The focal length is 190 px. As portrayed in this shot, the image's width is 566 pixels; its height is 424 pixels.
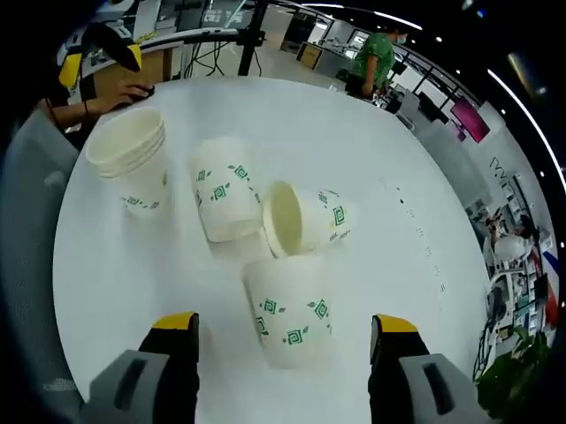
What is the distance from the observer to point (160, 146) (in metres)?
0.117

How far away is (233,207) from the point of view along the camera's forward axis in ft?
0.470

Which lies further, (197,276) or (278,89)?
(278,89)

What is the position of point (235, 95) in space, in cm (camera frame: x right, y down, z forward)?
(-10.8, -28.8, 33.1)

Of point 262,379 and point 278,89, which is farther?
point 278,89

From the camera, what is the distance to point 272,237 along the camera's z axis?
194mm

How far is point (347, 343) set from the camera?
165 mm

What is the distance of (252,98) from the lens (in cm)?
34.1

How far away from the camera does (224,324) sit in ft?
0.470

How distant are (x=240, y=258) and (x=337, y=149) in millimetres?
275

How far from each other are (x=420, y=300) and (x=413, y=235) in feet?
0.405

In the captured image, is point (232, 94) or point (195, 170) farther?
point (232, 94)

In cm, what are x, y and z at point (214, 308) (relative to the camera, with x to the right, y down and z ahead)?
(-6.3, 7.7, 14.8)

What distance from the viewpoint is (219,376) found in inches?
4.59

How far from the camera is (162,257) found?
0.152 meters

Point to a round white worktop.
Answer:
(424,265)

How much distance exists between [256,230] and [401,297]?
0.737ft

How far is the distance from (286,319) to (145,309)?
5.22 inches
